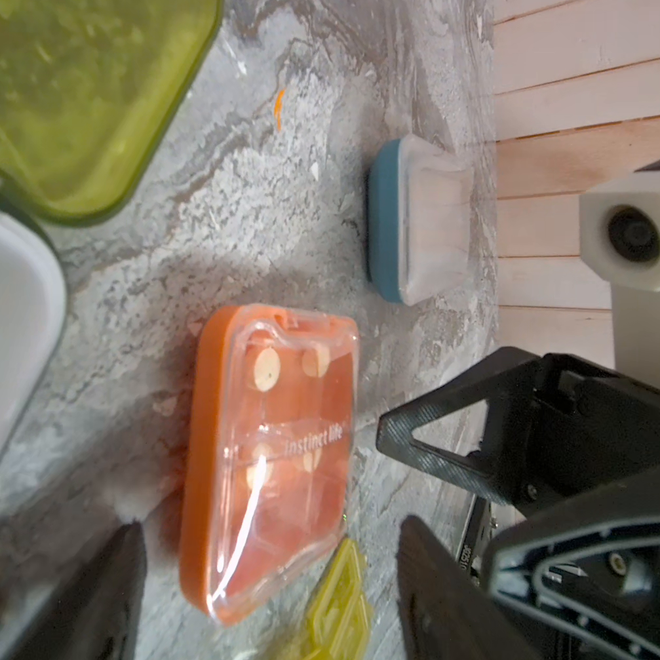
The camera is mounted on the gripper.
Moving the orange pillbox located at (266, 457) over to the light blue pillbox located at (415, 218) requires a horizontal shift in the frame to the right.
In this shot, the vertical image direction of the light blue pillbox located at (415, 218) with respect to the orange pillbox located at (266, 457) is up.
the depth move for the orange pillbox located at (266, 457) to reach the light blue pillbox located at (415, 218), relative to the camera, is farther
